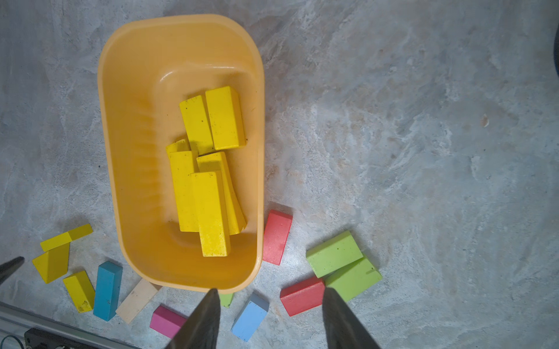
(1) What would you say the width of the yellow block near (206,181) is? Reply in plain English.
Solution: I'd put it at 32 millimetres.
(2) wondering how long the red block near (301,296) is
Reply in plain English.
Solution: That's around 59 millimetres.
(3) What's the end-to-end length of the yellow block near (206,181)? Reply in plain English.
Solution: Estimated 88 millimetres.
